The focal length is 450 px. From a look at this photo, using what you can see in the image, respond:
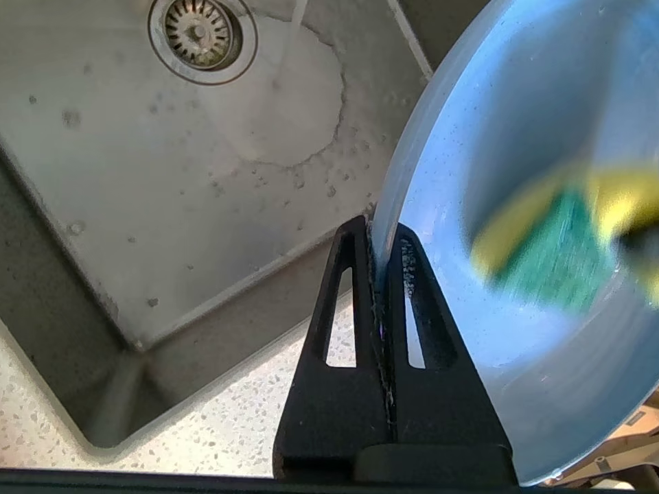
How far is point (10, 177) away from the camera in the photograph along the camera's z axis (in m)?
0.42

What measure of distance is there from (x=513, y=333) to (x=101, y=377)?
1.041 ft

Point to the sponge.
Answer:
[562, 254]

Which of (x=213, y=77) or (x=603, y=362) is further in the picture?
(x=213, y=77)

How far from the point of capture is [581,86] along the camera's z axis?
0.547 feet

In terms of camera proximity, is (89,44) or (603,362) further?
(89,44)

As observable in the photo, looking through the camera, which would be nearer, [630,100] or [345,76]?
[630,100]

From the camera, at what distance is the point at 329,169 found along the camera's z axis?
1.761 ft

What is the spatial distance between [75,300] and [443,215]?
373 millimetres

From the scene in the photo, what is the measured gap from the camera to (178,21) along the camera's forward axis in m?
0.49

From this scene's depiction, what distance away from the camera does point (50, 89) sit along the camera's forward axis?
0.45m

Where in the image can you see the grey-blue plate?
(504, 138)

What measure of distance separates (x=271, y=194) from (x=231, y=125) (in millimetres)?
89

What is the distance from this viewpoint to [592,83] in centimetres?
16.9

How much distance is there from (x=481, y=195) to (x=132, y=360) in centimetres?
39.0

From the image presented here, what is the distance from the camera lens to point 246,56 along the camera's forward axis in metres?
0.52

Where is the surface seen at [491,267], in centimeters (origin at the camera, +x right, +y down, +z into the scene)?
(6.6, 0.8, 18.2)

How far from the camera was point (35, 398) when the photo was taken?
25.3cm

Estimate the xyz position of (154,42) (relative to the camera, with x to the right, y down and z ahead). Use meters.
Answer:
(-0.190, -0.222, 0.485)
